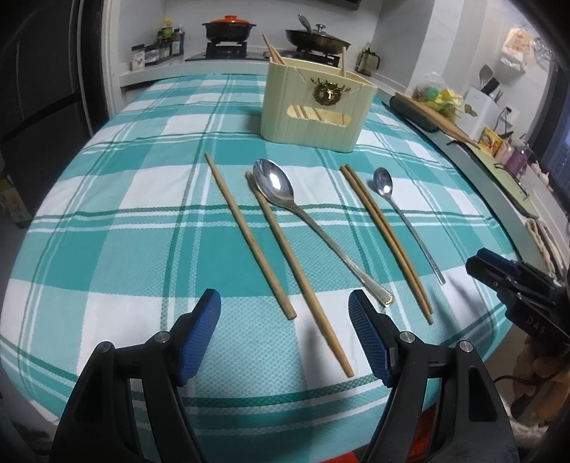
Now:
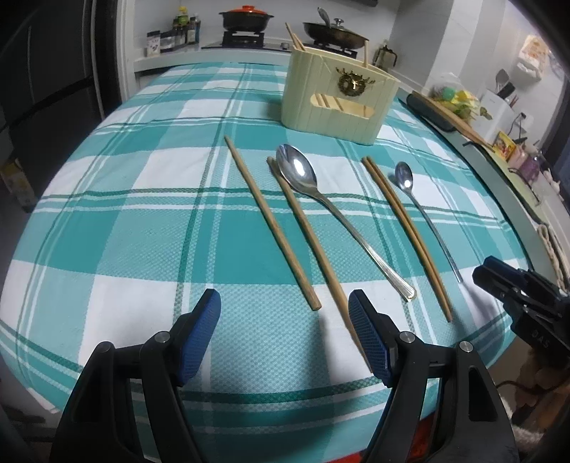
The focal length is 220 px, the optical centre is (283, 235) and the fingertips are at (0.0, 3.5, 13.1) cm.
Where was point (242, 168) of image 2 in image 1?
[221, 185]
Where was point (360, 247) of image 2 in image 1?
[336, 256]
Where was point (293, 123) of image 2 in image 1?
[272, 136]
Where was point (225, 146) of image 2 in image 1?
[205, 163]
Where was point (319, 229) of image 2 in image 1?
[295, 241]
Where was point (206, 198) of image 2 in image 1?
[187, 216]
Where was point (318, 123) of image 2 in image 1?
[295, 134]
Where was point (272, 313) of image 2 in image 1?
[250, 324]
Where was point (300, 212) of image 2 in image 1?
[276, 225]
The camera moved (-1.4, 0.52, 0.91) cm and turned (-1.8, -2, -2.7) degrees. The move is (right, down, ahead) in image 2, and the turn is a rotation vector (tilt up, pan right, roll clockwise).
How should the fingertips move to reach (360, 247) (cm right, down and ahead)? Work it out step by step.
Match in image 1: (336, 256)
Lens distortion: too large to triangulate
Depth by eye ≈ 18.8 cm
Right of the camera ≈ 6.9 cm
Down from the camera ≈ 1.1 cm
From the fingertips = (right, down, depth) − fingertips = (6.9, 1.1, 18.8) − (0.0, 3.5, 13.1) = (6.9, -2.4, 5.7) cm
Would the fingertips close on that exact spot? no
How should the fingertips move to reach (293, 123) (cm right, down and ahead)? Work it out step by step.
Match in image 1: (272, 136)
Lens distortion: small
Corrected for the turn = (272, 136) rotated by (1.8, 2, 2.7) degrees = (284, 127)
Shift in x = 284 − 293 = -9 px, too small to triangulate
Depth by eye ≈ 29.5 cm
Right of the camera ≈ 1.6 cm
Down from the camera ≈ -16.5 cm
From the fingertips = (right, down, depth) − fingertips = (1.6, -16.5, 29.5) − (0.0, 3.5, 13.1) = (1.6, -20.0, 16.4) cm
Would the fingertips close on that exact spot? no
